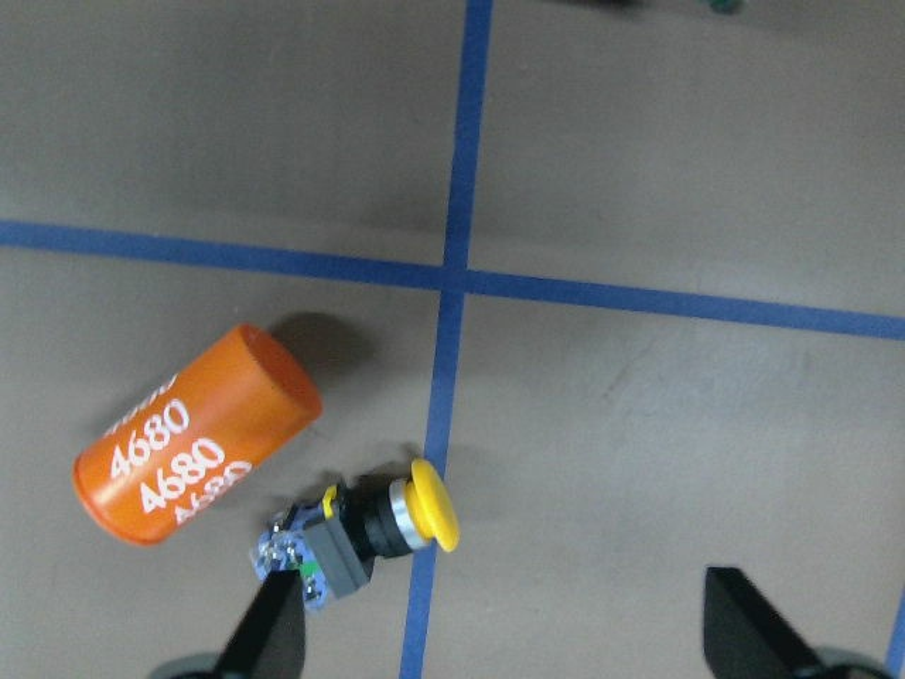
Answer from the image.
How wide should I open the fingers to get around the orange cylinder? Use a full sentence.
For the orange cylinder, the width is 43 millimetres.

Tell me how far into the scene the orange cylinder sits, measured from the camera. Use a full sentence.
The orange cylinder has a depth from the camera of 223 millimetres.

